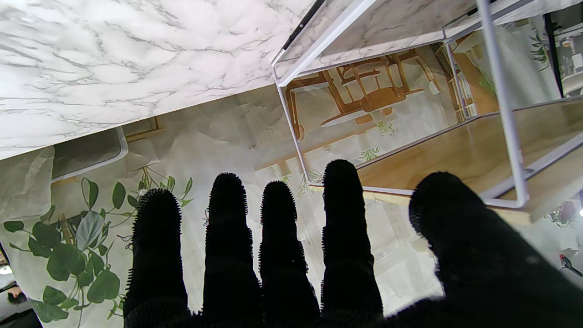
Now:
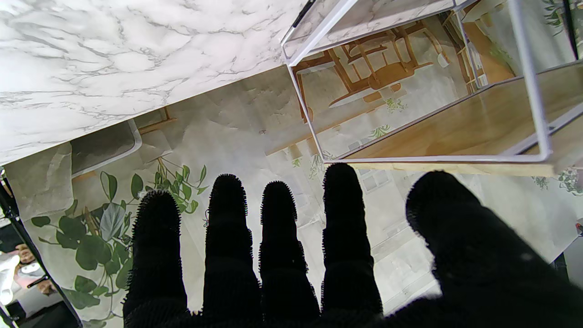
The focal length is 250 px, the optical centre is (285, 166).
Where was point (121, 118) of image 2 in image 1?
[104, 126]
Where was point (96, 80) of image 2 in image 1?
[75, 89]
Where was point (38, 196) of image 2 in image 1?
[14, 199]
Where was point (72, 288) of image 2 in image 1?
[39, 299]
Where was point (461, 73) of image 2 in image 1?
[451, 101]
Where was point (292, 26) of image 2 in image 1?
[282, 48]
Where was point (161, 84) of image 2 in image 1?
[146, 96]
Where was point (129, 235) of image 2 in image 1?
[106, 245]
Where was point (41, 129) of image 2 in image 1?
[17, 133]
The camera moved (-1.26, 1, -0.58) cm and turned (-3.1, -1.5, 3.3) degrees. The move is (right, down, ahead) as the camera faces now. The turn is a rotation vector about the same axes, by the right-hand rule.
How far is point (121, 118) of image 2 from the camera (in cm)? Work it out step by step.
Match in image 1: (104, 126)
Lens distortion: small
Without the rotation = (104, 126) rotated by (3.1, 1.5, -3.3) degrees = (110, 123)
Shift in x = 110 - 121 = -11 px
Pixels from centre = 110 - 285 = -175 px
Depth = (focal length · move right - pixels from centre · move ahead) / shift = (250 · (-1.26) - (-175) · (-0.58)) / (-11) = (-315 - 101.5) / (-11) = -416.5 / (-11) = 37.9 cm
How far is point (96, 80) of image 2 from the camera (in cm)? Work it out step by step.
Match in image 1: (75, 89)
Lens distortion: small
Without the rotation = (75, 89) rotated by (3.1, 1.5, -3.3) degrees = (78, 88)
Shift in x = 78 - 96 = -18 px
Pixels from centre = 78 - 285 = -207 px
Depth = (focal length · move right - pixels from centre · move ahead) / shift = (250 · (-1.26) - (-207) · (-0.58)) / (-18) = (-315 - 120.06) / (-18) = -435.06 / (-18) = 24.2 cm
